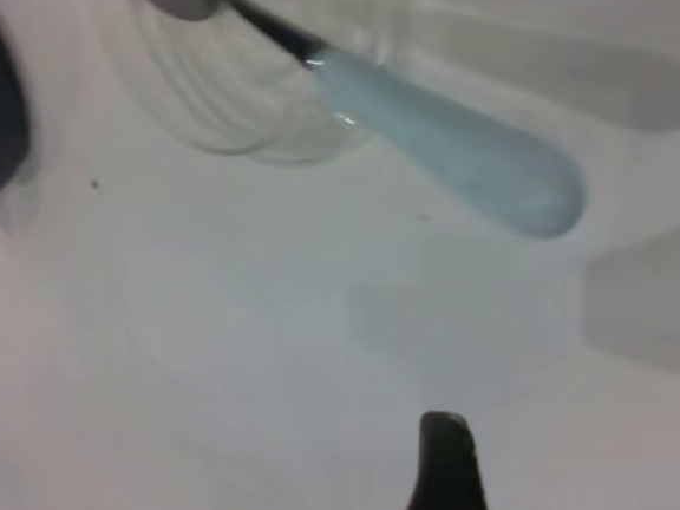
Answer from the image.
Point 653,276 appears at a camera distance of 0.149 metres.
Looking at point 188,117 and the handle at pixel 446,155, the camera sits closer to the handle at pixel 446,155.
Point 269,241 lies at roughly 0.224 metres from the camera.
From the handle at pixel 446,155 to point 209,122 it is 0.082 metres.
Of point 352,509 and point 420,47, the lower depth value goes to point 420,47.
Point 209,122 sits 0.217 metres from the camera.
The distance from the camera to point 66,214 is 0.300 metres.
